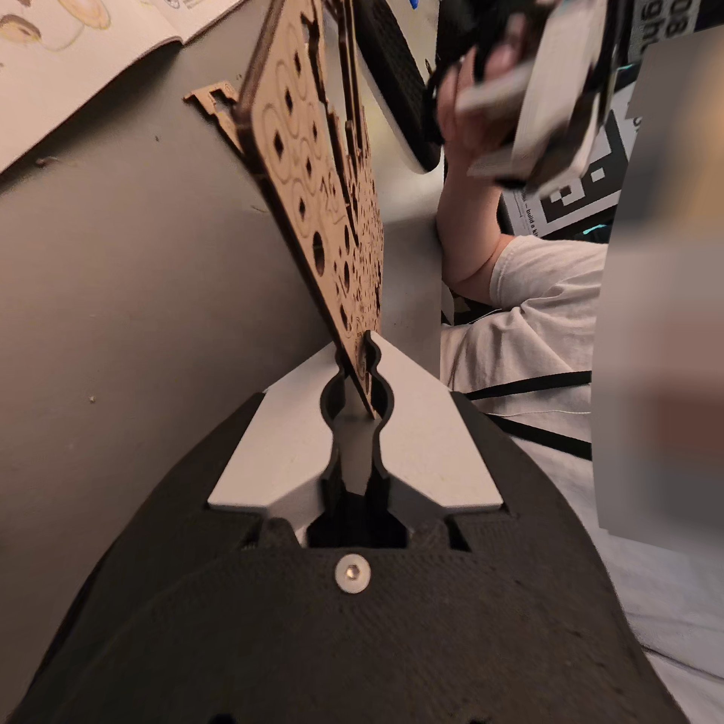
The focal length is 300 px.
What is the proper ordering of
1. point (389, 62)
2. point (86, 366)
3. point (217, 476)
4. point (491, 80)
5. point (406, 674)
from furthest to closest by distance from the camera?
1. point (389, 62)
2. point (491, 80)
3. point (86, 366)
4. point (217, 476)
5. point (406, 674)

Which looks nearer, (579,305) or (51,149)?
(51,149)

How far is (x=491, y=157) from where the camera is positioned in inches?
7.24

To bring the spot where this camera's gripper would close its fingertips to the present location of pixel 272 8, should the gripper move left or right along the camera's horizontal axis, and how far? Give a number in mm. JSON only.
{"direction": "left", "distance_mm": 16}

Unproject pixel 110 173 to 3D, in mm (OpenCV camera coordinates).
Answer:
(-91, -68, 110)

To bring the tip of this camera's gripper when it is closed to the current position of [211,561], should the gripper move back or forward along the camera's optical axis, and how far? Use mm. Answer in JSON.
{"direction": "back", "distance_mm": 98}

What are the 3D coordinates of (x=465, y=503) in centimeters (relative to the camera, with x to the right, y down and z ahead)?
(2.2, 3.0, 6.4)

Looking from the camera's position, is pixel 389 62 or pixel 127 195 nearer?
pixel 127 195

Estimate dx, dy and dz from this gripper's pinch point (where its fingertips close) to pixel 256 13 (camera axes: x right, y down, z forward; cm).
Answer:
(-6.6, -20.7, 4.0)

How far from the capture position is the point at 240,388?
0.438 ft

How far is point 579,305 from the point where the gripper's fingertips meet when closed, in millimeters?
311

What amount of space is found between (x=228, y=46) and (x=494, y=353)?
34.9 cm

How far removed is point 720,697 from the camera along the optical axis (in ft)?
0.587

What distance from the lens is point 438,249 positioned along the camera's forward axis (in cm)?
38.9

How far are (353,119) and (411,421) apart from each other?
13.2 centimetres

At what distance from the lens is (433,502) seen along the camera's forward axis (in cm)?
6.4

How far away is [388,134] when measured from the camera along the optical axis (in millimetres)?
327

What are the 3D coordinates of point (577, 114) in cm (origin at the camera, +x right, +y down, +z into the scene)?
(11.1, -12.8, 15.7)

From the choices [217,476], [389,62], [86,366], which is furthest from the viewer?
[389,62]

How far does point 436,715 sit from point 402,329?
0.240 metres

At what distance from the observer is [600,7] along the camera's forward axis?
5.17 inches

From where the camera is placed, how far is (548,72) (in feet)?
0.397

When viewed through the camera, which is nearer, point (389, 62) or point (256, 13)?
point (256, 13)

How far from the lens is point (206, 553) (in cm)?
5.6

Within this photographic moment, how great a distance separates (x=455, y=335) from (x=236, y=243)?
0.334 meters

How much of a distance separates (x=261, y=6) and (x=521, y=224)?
27.27 inches

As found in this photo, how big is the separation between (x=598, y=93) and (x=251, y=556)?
0.256 m
